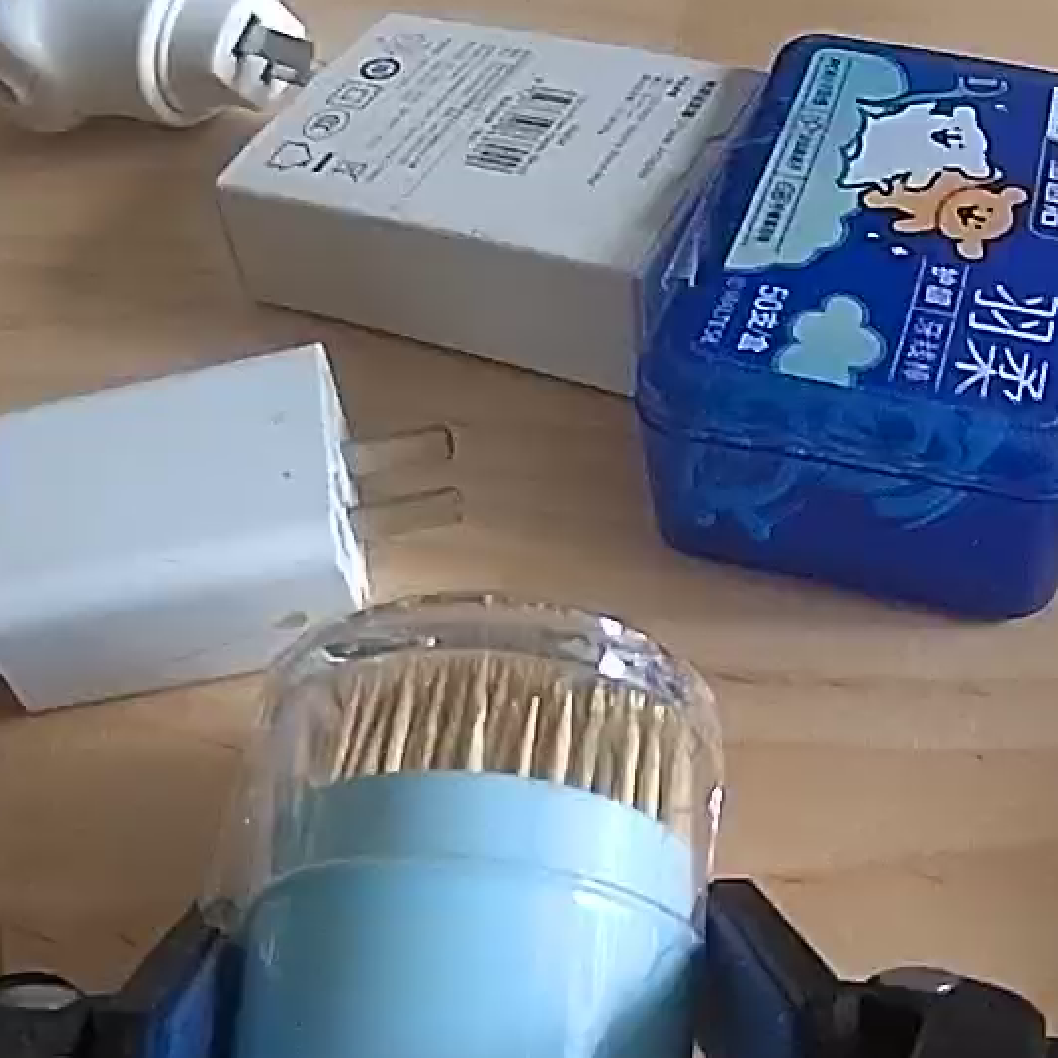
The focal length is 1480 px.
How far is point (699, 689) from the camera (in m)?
0.137
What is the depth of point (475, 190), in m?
0.219
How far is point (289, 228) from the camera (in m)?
0.230
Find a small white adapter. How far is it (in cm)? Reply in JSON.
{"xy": [161, 530], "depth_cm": 18.5}
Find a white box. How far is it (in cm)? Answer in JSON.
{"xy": [479, 190], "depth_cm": 21.9}
